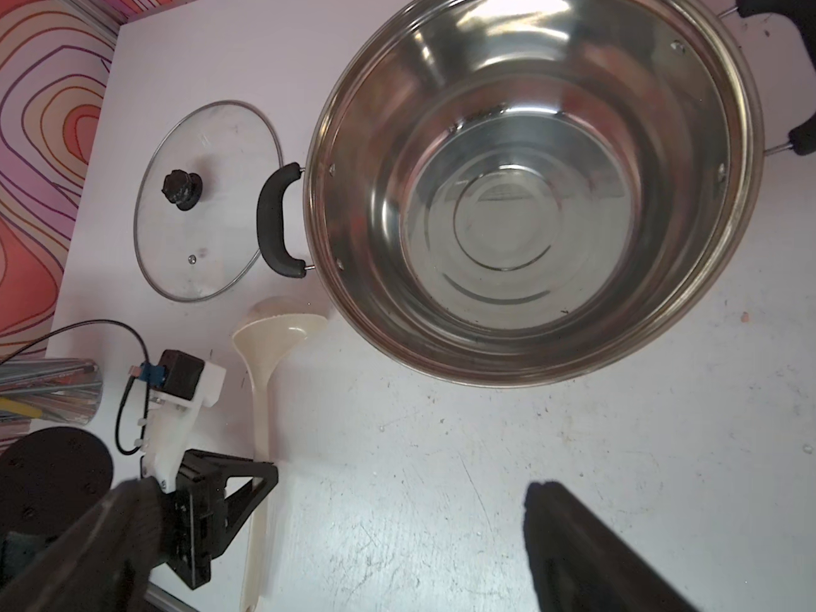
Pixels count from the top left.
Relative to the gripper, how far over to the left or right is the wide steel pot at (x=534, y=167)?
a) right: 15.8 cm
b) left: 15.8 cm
a
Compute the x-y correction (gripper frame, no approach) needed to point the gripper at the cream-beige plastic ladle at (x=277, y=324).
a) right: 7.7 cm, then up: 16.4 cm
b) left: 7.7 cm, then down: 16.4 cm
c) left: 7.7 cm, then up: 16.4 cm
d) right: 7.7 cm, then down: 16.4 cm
b
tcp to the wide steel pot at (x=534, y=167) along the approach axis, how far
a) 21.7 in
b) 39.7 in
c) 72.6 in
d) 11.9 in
d
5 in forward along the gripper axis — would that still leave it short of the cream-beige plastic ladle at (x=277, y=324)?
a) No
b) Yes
b
